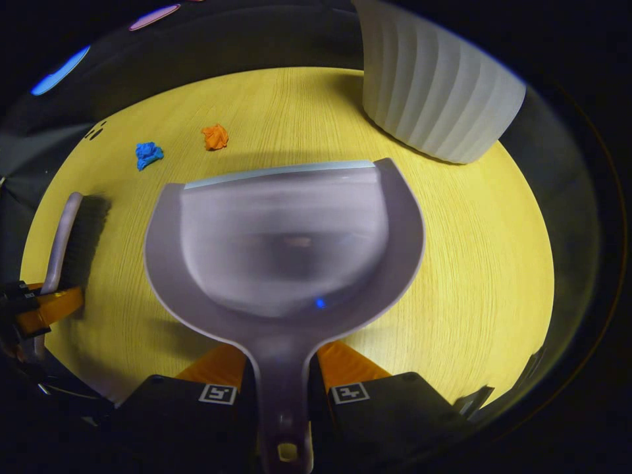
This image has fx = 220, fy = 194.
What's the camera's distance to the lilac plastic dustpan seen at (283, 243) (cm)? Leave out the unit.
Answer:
16.4
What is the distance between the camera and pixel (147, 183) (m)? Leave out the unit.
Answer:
0.190
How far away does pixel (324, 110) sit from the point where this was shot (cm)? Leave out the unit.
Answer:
24.1
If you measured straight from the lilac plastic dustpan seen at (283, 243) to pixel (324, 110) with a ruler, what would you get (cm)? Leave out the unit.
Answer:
21.9
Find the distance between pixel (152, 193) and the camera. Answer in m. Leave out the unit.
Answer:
0.185
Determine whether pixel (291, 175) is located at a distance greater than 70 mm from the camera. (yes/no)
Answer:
Yes.
